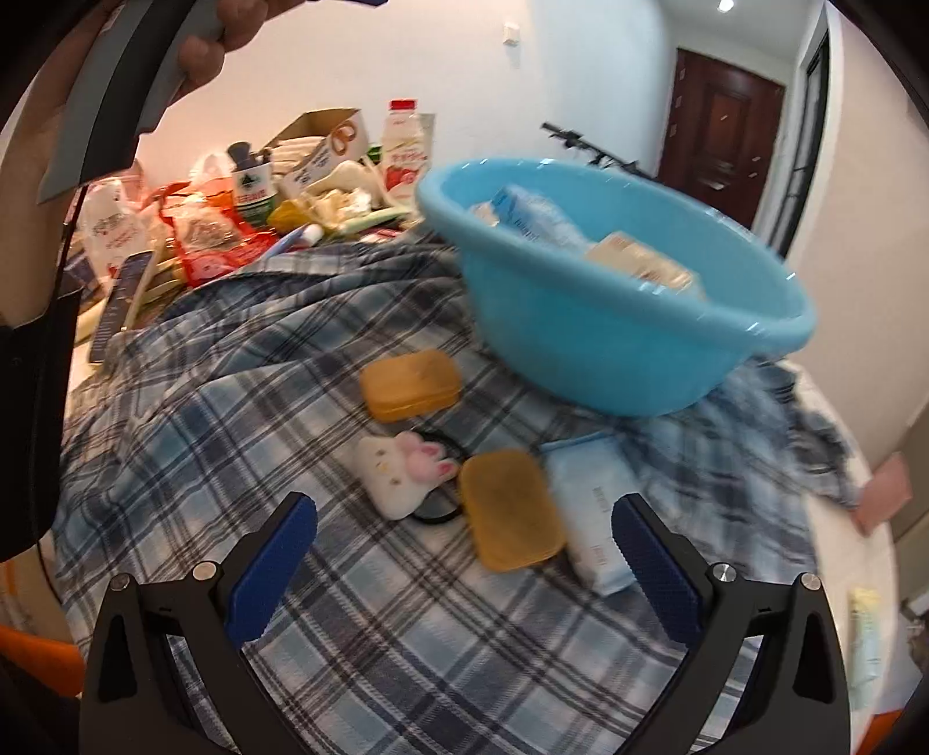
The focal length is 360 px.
Pushing the plaid cloth located at column 395, row 643 to the small box located at column 404, row 386 moves it, in depth from the camera, farther
To place the small box located at column 404, row 386 at the pale blue wipes pack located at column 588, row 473, the robot would have to move it horizontally to the right in the image.
Carrying the pale blue wipes pack to the plaid cloth located at column 395, row 643 means a horizontal move to the left in the frame.
The way the plaid cloth located at column 395, row 643 must go, vertically in the frame, to land at the small box located at column 404, row 386 is up.
Sliding the pale blue wipes pack over to the plaid cloth located at column 395, row 643 would move it in the image in this vertical direction: down.
